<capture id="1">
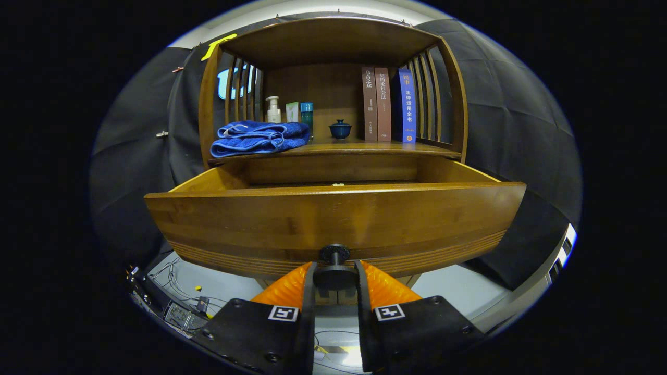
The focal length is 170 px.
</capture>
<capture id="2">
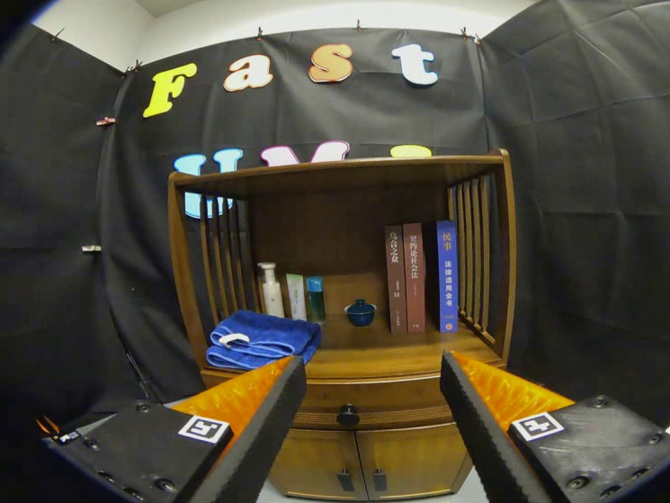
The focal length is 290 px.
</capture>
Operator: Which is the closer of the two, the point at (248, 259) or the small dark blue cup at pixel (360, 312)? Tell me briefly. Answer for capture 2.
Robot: The small dark blue cup at pixel (360, 312) is closest.
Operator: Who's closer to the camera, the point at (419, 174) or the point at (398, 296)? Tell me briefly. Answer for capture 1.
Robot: That would be the point at (398, 296).
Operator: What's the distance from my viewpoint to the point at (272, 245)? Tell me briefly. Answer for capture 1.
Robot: 5.9 inches or so.
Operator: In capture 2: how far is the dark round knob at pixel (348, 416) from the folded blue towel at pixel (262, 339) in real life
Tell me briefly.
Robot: It comes to 8.5 inches.
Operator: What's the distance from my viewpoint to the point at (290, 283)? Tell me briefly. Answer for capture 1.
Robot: 4.1 inches from the camera.
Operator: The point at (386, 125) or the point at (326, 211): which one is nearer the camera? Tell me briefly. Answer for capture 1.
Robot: Going with the point at (326, 211).
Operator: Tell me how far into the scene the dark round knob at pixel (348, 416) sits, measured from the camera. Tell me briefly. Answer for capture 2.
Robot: Roughly 16.3 inches.
